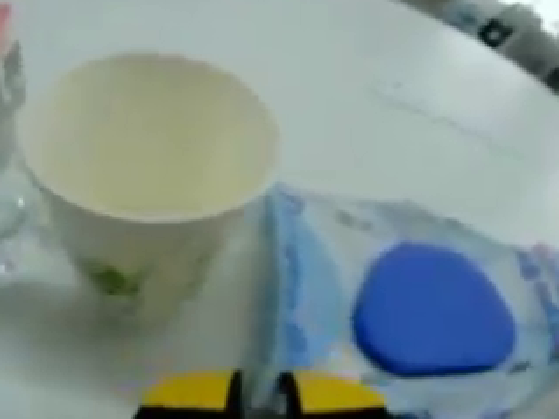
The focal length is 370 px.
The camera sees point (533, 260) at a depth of twenty-two centimetres.
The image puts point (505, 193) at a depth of thirty centimetres.
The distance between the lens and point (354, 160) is twenty-four centimetres.
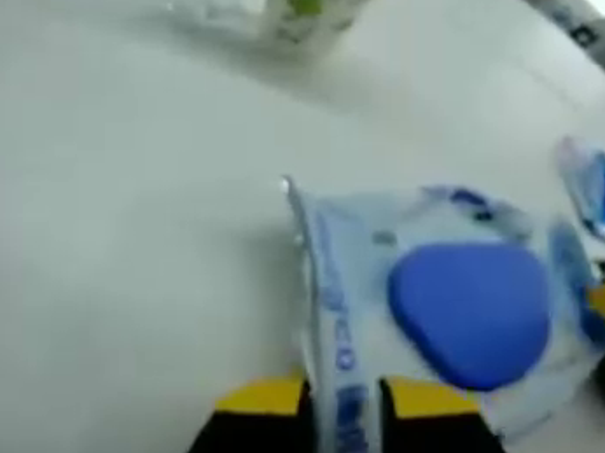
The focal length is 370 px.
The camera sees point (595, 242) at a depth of twenty-four centimetres.
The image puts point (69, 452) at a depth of eight centimetres.
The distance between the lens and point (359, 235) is fifteen centimetres.
